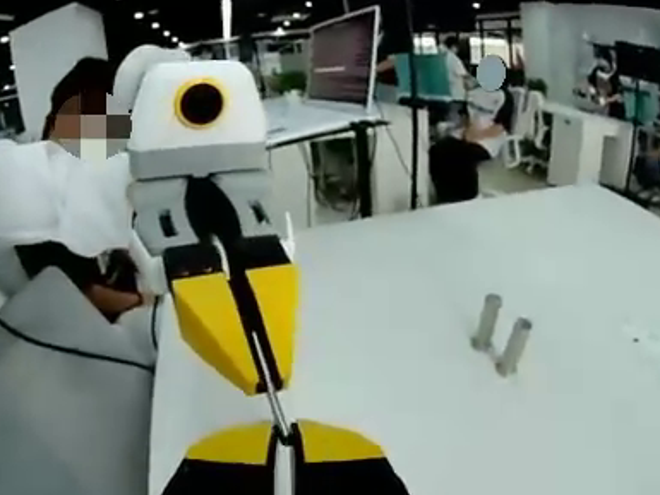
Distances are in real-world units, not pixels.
**How far are the spot at (x=168, y=408) and the spot at (x=436, y=435) from each other?**
0.260 meters.

**What is the true 3D distance from the spot at (x=239, y=12) to the spot at (x=336, y=115)?**
5.253 meters.

**Work out how far the spot at (x=30, y=387) is from the camera's viewpoint.**
0.207 meters.

**Estimate depth: the spot at (x=278, y=326).**
0.129 meters.

